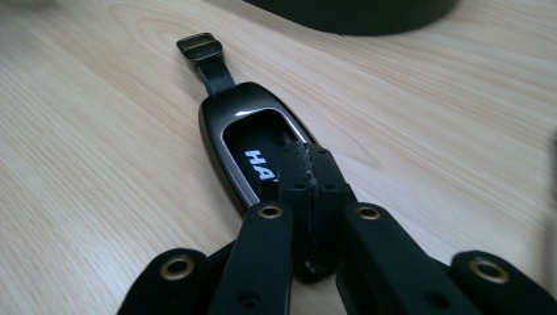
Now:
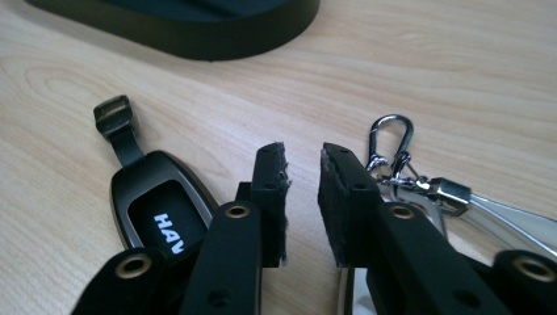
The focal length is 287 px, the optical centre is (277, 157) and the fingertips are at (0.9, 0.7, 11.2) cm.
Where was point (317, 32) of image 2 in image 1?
[466, 18]
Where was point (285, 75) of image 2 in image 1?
[433, 61]
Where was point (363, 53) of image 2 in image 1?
[528, 47]
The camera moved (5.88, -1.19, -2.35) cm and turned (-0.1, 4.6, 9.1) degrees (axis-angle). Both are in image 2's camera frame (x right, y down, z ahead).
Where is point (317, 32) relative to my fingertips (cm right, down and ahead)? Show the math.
Same point in image 1: (466, 18)
Lens distortion: small
Corrected for the turn = (466, 18) rotated by (0.1, -4.6, -9.1) degrees = (412, -2)
Disparity in x = 412 - 317 = 95 px
Pixels from centre = 412 - 277 = 135 px
Depth = (focal length * move right - pixels from centre * move ahead) / disparity = (287 * 5.88 - 135 * (-2.35)) / 95 = (1687.56 - (-317.25)) / 95 = 2004.81 / 95 = 21.1 cm
Right of the camera = (x - centre x) * depth / focal length = (317 - 277) * 21.1 / 287 = 2.9 cm
Down from the camera = (y - centre y) * depth / focal length = (32 - 157) * 21.1 / 287 = -9.2 cm
Offset = (right, down, depth) - fingertips = (2.9, -9.2, 21.1) - (0.9, 0.7, 11.2) = (2.0, -9.9, 9.9) cm
Is that point where the fingertips would close? no
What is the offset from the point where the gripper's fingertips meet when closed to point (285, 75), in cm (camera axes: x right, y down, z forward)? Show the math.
Same point in image 1: (433, 61)
Lens distortion: small
Corrected for the turn = (433, 61) rotated by (0.1, -4.6, -9.1) degrees = (388, 43)
Disparity in x = 388 - 285 = 103 px
Pixels from centre = 388 - 277 = 111 px
Depth = (focal length * move right - pixels from centre * move ahead) / disparity = (287 * 5.88 - 111 * (-2.35)) / 103 = (1687.56 - (-260.85)) / 103 = 1948.41 / 103 = 18.9 cm
Right of the camera = (x - centre x) * depth / focal length = (285 - 277) * 18.9 / 287 = 0.5 cm
Down from the camera = (y - centre y) * depth / focal length = (75 - 157) * 18.9 / 287 = -5.4 cm
Offset = (right, down, depth) - fingertips = (0.5, -5.4, 18.9) - (0.9, 0.7, 11.2) = (-0.4, -6.1, 7.7) cm
Is that point where the fingertips would close? no
